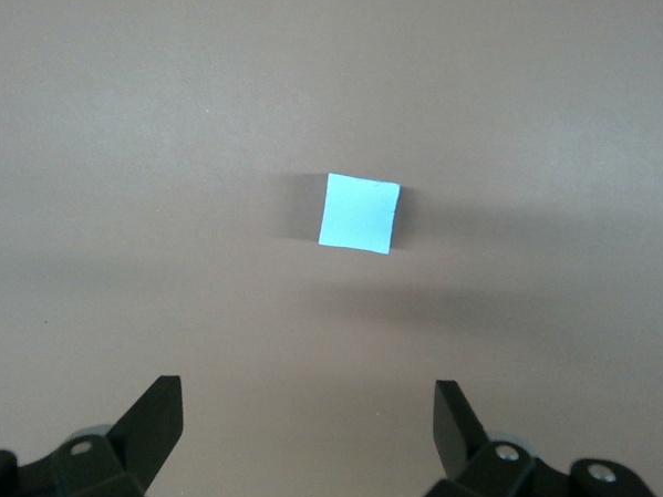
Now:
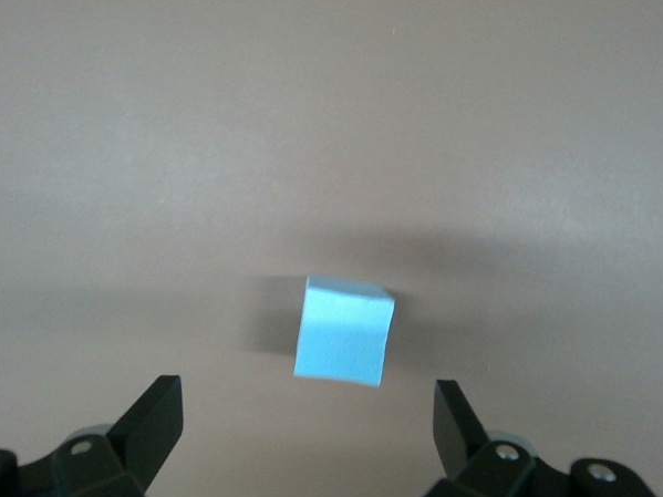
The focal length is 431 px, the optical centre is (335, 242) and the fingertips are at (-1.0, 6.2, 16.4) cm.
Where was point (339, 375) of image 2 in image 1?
[354, 246]
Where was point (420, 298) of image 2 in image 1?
[425, 192]
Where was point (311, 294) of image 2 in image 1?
[331, 184]
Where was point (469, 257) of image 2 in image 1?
[469, 157]
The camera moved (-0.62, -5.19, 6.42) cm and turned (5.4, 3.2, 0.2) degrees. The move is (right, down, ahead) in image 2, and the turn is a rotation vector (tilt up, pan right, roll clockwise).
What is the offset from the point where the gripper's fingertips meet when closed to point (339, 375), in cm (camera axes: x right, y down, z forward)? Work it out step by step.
Match in image 1: (354, 246)
Lens distortion: small
With the camera's turn undone = (354, 246) rotated by (-5.4, -3.2, -0.2) degrees = (330, 287)
Parallax in y = 287 - 375 = -88 px
Pixels from centre = 287 - 242 = 45 px
Depth = (focal length * move down - pixels from centre * move ahead) / parallax = (431 * (-5.19) - 45 * 6.42) / (-88) = (-2236.89 - 288.9) / (-88) = -2525.79 / (-88) = 28.7 cm
Right of the camera = (x - centre x) * depth / focal length = (339 - 335) * 28.7 / 431 = 0.3 cm
Down from the camera = (y - centre y) * depth / focal length = (375 - 242) * 28.7 / 431 = 8.9 cm
From the fingertips = (right, down, depth) - fingertips = (0.3, 8.9, 28.7) - (-1.0, 6.2, 16.4) = (1.3, 2.7, 12.3) cm
Between the fingers? no
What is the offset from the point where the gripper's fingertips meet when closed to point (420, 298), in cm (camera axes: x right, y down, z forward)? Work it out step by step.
Match in image 1: (425, 192)
Lens distortion: small
With the camera's turn undone = (425, 192) rotated by (-5.4, -3.2, -0.2) degrees = (400, 233)
Parallax in y = 233 - 298 = -65 px
Pixels from centre = 233 - 242 = -9 px
Depth = (focal length * move down - pixels from centre * move ahead) / parallax = (431 * (-5.19) - (-9) * 6.42) / (-65) = (-2236.89 - (-57.78)) / (-65) = -2179.11 / (-65) = 33.5 cm
Right of the camera = (x - centre x) * depth / focal length = (420 - 335) * 33.5 / 431 = 6.6 cm
Down from the camera = (y - centre y) * depth / focal length = (298 - 242) * 33.5 / 431 = 4.4 cm
From the fingertips = (right, down, depth) - fingertips = (6.6, 4.4, 33.5) - (-1.0, 6.2, 16.4) = (7.6, -1.8, 17.1) cm
Between the fingers? no
